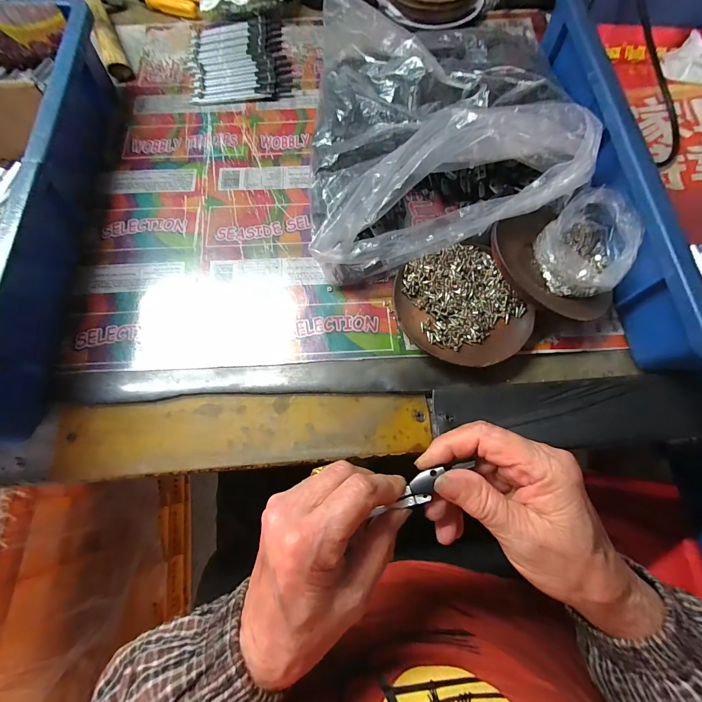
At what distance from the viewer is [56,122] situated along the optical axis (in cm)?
26.3

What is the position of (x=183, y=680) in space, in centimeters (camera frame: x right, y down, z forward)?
(-8.5, 16.6, 16.7)

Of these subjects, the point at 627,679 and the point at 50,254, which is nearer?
the point at 627,679

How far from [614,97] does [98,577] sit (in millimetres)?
796

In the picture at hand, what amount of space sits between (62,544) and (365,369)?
0.467 metres

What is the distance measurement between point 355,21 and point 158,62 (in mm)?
240

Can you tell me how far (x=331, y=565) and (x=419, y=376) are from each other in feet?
0.504

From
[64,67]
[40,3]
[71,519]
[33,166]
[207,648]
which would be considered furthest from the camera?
[71,519]

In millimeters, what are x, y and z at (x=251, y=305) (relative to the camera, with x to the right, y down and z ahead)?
(-89, -40, 295)

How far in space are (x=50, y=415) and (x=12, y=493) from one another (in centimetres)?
17.8

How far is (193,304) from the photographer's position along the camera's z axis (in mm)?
292

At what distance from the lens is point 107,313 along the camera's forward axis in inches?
11.40

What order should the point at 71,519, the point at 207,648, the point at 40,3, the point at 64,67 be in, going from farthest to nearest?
the point at 71,519 > the point at 40,3 > the point at 64,67 > the point at 207,648

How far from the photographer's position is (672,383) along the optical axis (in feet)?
0.879

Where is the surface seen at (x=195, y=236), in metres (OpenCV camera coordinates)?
(-0.150, -0.111, 0.318)

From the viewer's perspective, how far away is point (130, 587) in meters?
0.499

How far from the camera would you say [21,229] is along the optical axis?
0.771 ft

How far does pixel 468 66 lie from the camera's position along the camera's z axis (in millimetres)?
352

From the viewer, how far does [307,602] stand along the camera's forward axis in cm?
15.8

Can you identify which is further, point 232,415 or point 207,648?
point 232,415

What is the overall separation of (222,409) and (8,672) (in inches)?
15.18

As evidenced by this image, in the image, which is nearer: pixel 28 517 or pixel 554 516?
pixel 554 516

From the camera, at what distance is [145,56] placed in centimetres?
39.6
